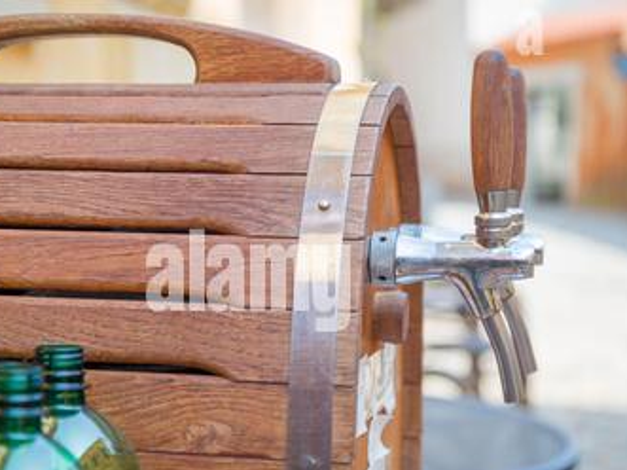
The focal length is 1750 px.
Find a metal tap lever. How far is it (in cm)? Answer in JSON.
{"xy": [493, 230], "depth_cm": 128.3}
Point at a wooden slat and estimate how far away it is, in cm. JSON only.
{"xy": [84, 86], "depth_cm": 143.9}
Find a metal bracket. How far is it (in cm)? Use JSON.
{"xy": [317, 326], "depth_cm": 122.7}
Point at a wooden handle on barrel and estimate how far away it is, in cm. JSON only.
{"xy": [6, 31], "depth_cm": 145.7}
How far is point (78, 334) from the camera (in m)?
1.28
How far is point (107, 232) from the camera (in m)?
1.32
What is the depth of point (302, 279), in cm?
123.4
